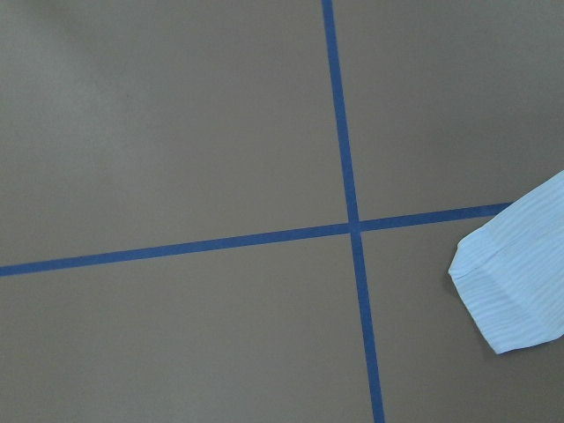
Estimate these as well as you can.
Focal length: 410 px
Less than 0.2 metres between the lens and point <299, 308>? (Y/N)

N

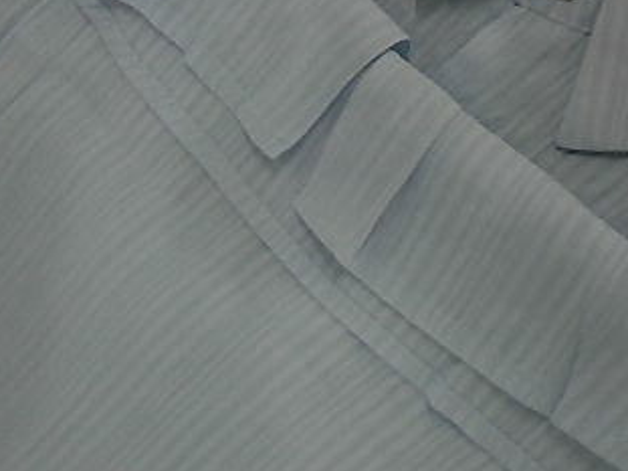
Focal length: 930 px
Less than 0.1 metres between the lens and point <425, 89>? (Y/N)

N

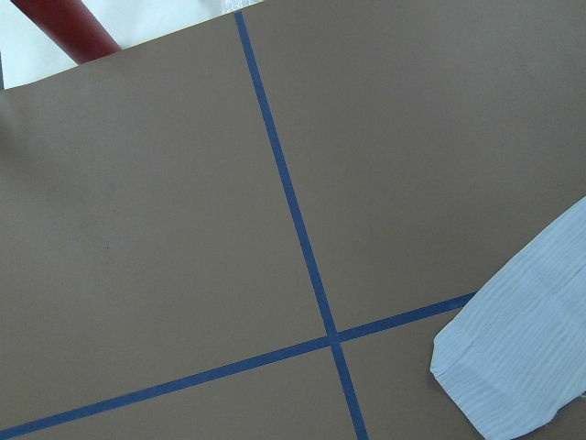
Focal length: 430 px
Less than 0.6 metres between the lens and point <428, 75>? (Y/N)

Y

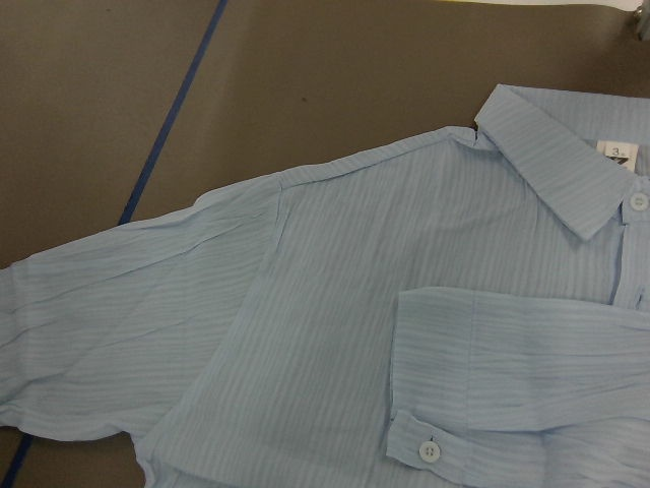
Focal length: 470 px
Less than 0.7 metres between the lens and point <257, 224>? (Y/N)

Y

